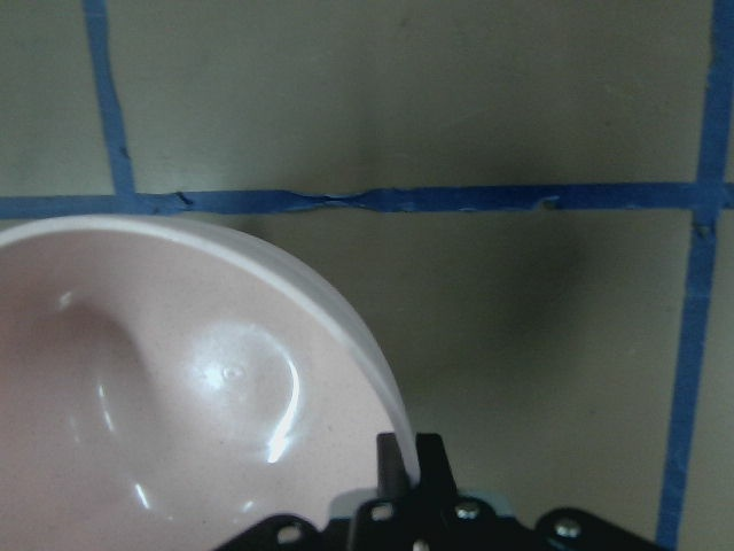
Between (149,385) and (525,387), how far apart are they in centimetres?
15.5

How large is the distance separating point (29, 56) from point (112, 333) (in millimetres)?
121

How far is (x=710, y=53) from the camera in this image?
7.29 inches

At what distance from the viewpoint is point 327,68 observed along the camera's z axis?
204 mm

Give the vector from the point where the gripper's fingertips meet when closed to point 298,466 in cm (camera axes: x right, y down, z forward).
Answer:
(-4.0, 1.6, 4.8)

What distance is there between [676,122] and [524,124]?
54 millimetres

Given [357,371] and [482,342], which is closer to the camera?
[357,371]

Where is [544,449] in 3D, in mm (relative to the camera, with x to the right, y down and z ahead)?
(74, 78, 231)

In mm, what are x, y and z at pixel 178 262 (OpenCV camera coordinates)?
(-70, -3, 188)

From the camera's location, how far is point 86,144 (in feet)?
0.736

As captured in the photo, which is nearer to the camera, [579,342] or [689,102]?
[689,102]

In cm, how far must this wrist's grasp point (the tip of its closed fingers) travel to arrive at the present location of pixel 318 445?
5.5

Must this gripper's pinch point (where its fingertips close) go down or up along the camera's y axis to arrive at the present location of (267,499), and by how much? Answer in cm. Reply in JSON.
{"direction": "down", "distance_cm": 3.0}

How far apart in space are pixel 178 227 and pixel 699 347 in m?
0.201

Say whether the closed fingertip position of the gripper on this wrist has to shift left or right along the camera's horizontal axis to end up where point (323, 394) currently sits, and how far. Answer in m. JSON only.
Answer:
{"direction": "left", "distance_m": 0.030}

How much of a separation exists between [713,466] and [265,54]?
25.1 centimetres

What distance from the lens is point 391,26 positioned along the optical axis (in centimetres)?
19.7

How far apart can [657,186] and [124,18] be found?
0.216 meters

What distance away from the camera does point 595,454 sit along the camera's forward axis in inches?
9.01

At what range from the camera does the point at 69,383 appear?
20.2 cm

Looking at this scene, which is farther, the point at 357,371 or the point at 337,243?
the point at 337,243

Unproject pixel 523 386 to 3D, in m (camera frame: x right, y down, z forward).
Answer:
(0.064, 0.049, 0.225)

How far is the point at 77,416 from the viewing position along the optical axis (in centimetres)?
20.3

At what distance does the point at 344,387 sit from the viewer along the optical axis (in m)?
0.195

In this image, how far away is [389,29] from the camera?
7.76 inches
